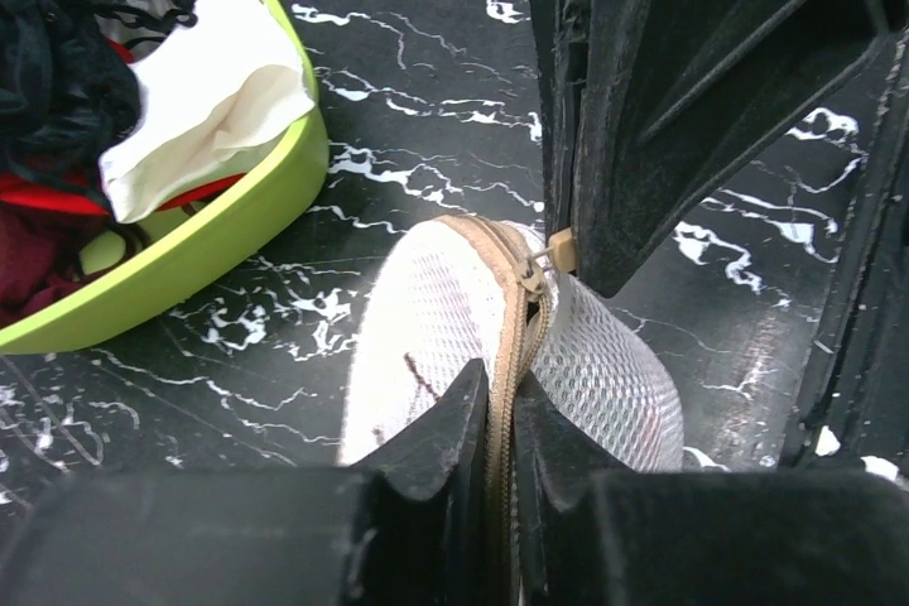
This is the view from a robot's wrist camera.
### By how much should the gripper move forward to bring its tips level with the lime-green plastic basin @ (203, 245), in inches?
About 5 inches.

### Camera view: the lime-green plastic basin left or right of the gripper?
Left.

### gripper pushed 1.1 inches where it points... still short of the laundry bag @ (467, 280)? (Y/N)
N.

